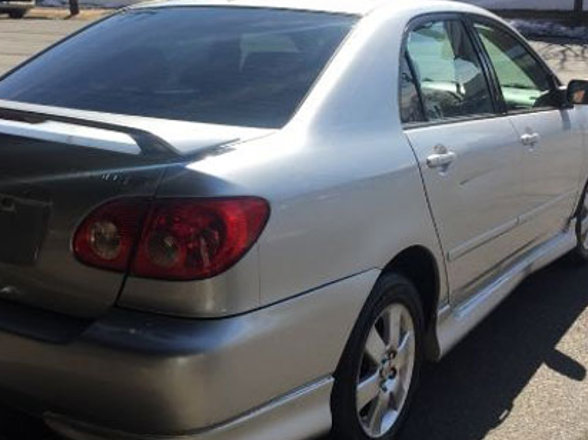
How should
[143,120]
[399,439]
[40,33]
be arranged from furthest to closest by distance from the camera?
[40,33]
[399,439]
[143,120]

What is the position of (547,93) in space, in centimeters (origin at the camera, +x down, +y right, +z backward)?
(-65, 129, -457)

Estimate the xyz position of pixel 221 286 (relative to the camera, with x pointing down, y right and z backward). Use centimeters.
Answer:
(18, -20, -238)

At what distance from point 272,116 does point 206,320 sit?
2.69 ft

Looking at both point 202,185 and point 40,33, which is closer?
point 202,185

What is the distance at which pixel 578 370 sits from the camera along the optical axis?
3890 mm

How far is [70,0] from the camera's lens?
29.0 meters

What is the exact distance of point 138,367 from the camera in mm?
2334

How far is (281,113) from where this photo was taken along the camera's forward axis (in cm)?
291

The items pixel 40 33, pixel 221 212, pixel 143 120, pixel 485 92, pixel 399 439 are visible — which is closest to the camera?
pixel 221 212

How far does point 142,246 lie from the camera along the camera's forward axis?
2392 mm

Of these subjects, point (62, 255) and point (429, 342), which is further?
point (429, 342)

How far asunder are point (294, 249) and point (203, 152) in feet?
1.25

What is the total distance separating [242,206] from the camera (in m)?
2.43

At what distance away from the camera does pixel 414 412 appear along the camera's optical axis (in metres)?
3.53

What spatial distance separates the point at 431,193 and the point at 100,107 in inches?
48.4

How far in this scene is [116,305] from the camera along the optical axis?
8.03 ft

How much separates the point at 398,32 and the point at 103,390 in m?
1.81

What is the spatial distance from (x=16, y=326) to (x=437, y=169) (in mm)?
1590

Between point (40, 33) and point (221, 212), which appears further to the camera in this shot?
point (40, 33)

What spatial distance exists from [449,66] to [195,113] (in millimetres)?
1289

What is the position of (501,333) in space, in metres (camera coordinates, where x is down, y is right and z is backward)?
(0.54, 0.98, -4.28)

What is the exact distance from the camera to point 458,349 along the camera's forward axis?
4.09 meters
